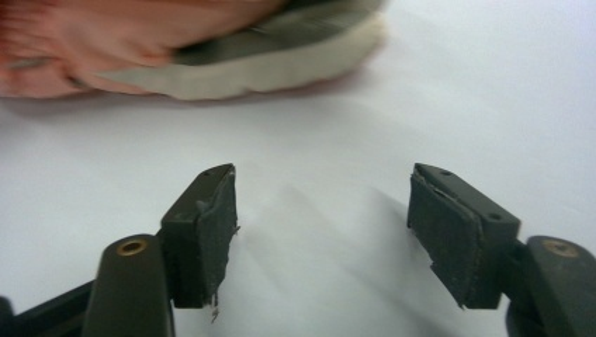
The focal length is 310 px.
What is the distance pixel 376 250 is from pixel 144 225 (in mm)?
102

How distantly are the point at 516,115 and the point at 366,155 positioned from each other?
8.3cm

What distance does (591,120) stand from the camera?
15.2cm

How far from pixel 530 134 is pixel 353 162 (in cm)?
9.0

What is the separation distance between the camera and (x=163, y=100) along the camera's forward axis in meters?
0.17

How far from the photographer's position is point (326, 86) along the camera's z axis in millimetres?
172

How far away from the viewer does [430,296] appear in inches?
4.68

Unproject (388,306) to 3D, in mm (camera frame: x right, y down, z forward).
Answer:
(35, 54, 118)

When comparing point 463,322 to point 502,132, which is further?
point 502,132

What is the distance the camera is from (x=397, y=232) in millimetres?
128

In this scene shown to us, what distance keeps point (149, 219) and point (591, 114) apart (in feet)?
0.73

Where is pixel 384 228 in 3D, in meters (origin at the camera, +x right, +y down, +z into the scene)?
(0.038, 0.026, 0.132)

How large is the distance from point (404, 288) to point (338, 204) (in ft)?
0.14

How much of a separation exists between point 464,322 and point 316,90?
4.98 inches

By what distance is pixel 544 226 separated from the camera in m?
0.13

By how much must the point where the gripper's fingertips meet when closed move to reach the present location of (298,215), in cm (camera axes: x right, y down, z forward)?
(-0.8, 1.5, 2.4)

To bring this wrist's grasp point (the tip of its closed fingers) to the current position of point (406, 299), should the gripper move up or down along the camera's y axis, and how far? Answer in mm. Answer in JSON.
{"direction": "down", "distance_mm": 45}

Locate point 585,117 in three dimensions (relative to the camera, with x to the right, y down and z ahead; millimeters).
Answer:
(145, -26, 153)

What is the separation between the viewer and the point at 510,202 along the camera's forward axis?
13.5 cm

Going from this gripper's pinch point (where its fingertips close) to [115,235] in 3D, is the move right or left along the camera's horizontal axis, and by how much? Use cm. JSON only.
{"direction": "left", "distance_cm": 8.9}

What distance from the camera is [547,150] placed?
14.5cm

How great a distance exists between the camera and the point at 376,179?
0.471 ft

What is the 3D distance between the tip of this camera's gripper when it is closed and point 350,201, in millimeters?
32
